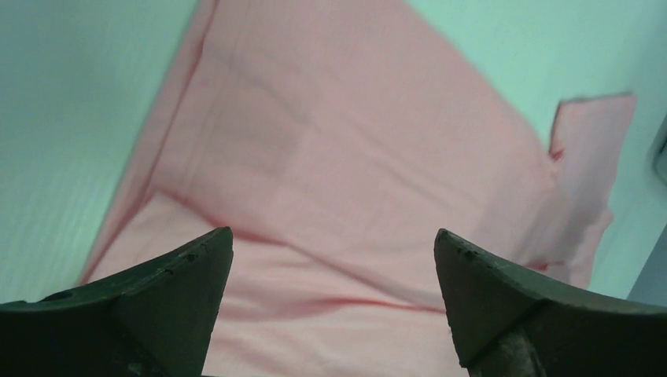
Checking the spot at pixel (520,355) against the spot at pixel (469,204), the one with less depth is the spot at pixel (520,355).
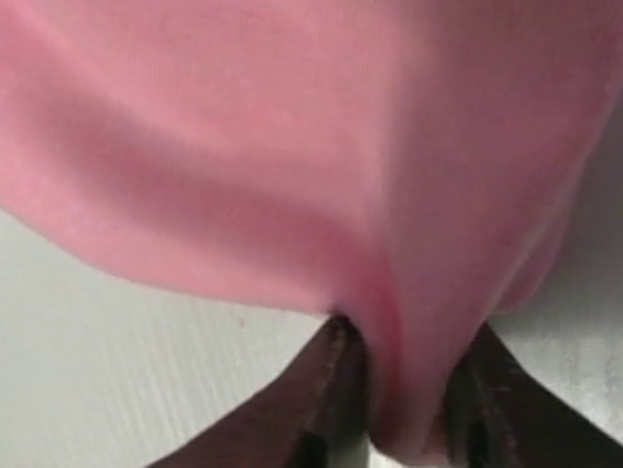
Checking the spot at pixel (55,102) against the spot at pixel (354,205), the one with less depth is the spot at pixel (354,205).
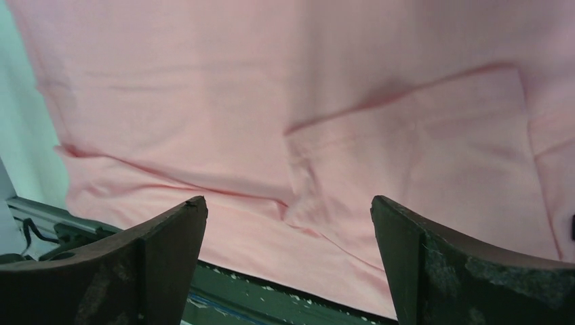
Checking the spot at pixel (512,74) against the spot at pixel (369,265), the one with less depth is the spot at pixel (512,74).
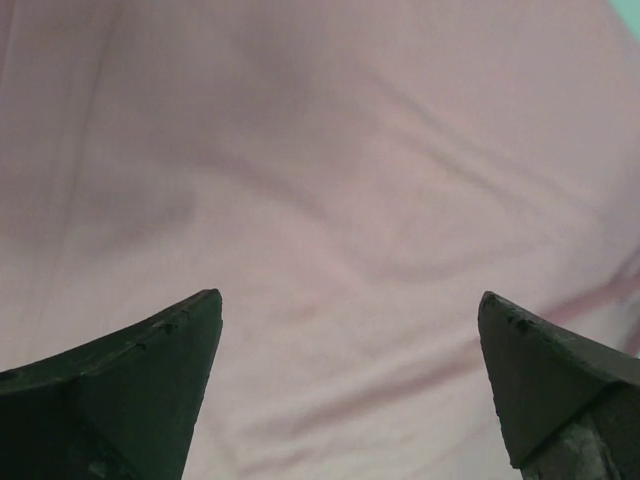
Checking the spot at pixel (252,441) against the spot at pixel (325,81), the one with less depth is the spot at pixel (325,81).
